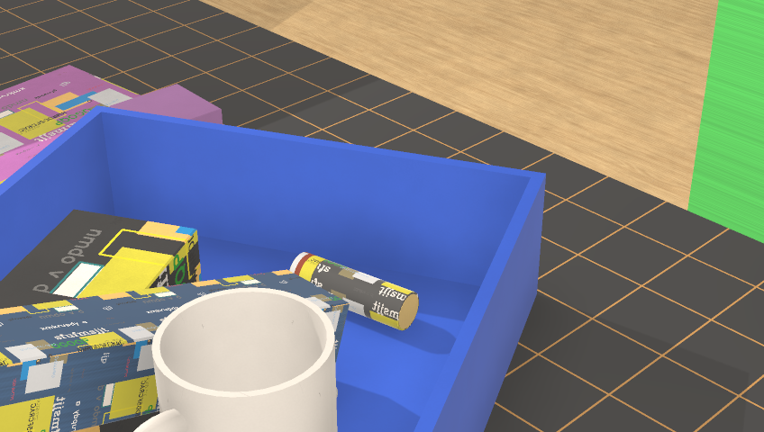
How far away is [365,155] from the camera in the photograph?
63.9 cm

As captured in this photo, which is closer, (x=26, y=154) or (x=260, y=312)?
(x=260, y=312)

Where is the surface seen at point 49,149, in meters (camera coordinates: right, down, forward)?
(-0.177, -0.035, 0.642)

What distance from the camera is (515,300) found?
0.589 metres

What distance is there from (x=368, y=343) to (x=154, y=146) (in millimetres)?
174

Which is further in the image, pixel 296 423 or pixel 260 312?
pixel 260 312

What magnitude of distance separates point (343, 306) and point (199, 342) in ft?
0.304

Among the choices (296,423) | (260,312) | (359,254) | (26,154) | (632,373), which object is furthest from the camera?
(26,154)

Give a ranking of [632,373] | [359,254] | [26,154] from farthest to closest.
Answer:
[26,154] → [359,254] → [632,373]

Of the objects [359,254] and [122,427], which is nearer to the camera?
[122,427]

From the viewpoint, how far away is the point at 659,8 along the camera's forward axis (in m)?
3.019

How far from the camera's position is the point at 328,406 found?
1.508 feet

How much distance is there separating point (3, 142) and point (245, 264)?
0.187 meters

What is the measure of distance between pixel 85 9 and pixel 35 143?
0.307 metres

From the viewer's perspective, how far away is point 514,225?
0.574m

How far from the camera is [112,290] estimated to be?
0.532 metres

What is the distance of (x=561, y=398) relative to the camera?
1.905 ft

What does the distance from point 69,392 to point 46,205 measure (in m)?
0.210

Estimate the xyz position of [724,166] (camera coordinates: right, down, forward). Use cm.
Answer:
(54.0, -7.7, 189.8)

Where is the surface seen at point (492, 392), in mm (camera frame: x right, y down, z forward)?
(52, 83, 566)

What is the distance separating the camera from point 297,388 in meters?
0.438

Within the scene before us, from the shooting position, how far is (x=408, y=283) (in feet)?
2.167

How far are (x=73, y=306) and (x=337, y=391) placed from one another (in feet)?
0.455
